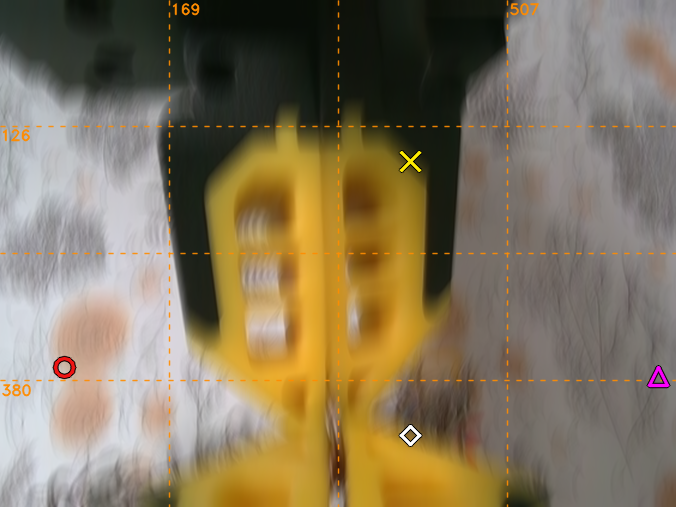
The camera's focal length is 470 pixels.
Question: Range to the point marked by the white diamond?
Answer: The point marked by the white diamond appears at a camera distance of 80 mm.

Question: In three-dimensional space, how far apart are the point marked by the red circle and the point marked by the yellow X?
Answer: The actual distance between the point marked by the red circle and the point marked by the yellow X is close to 235 mm.

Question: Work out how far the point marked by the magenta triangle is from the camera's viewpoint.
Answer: The point marked by the magenta triangle appears at a camera distance of 280 mm.

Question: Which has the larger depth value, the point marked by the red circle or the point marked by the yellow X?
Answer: Comparing how far the point marked by the red circle and the point marked by the yellow X are from the camera, the farther is the point marked by the red circle.

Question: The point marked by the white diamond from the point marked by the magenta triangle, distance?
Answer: Measured in 3D, the distance from the point marked by the white diamond to the point marked by the magenta triangle is 273 mm.

